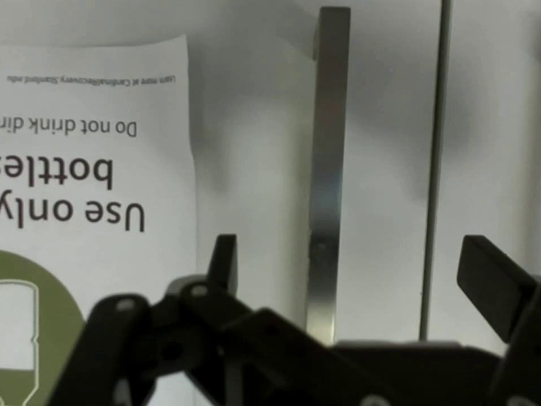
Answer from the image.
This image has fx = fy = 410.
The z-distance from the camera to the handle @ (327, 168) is 169 millimeters.
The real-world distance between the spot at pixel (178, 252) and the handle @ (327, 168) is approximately 80 millimeters.
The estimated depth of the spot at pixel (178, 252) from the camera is 194 millimeters.
